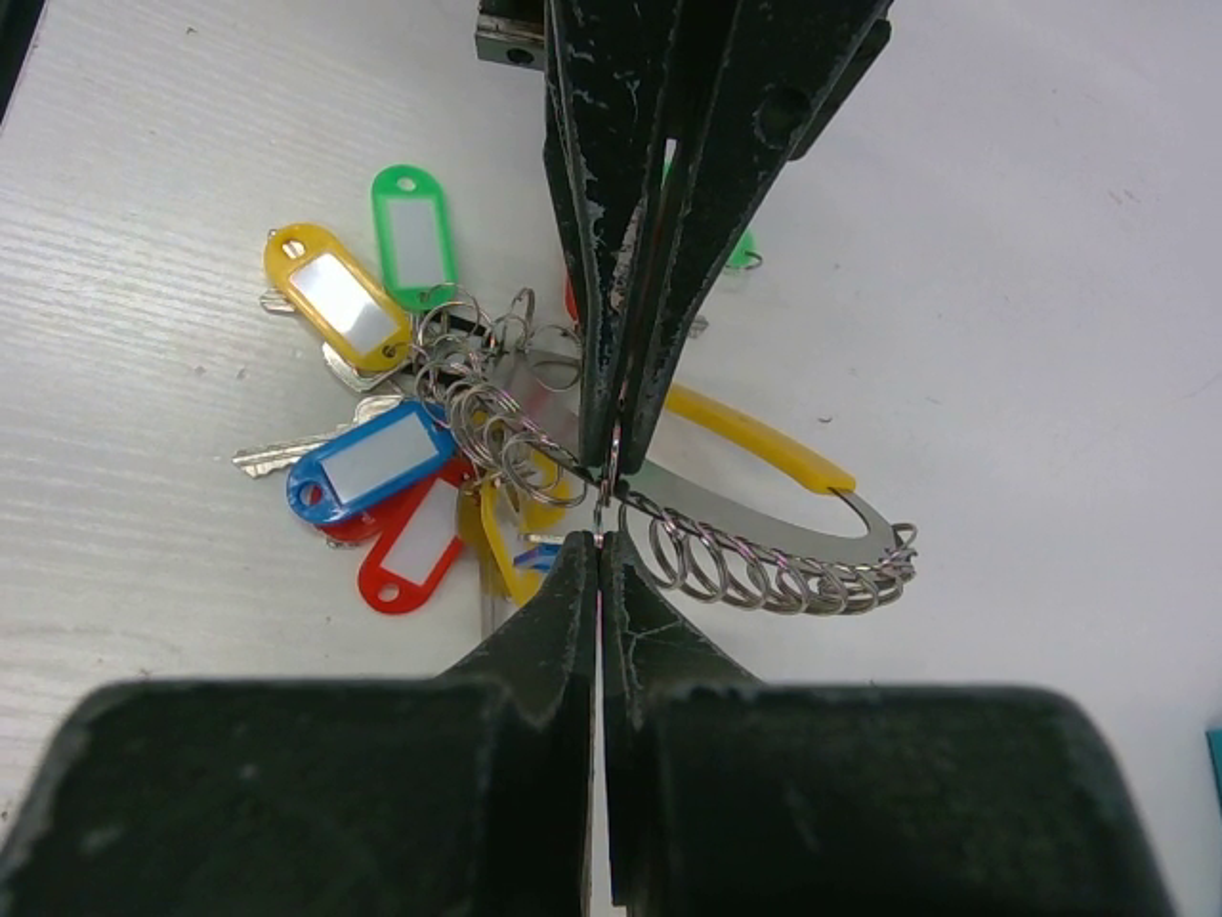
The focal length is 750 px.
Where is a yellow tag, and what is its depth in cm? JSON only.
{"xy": [319, 277], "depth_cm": 21.2}
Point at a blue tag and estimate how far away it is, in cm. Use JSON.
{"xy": [388, 453], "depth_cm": 20.3}
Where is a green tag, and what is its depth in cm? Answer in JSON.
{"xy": [409, 201], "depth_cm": 22.9}
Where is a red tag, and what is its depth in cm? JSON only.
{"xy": [417, 545], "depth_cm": 21.4}
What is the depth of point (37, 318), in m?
0.186
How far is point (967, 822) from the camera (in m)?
0.030
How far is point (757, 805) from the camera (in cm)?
3.0
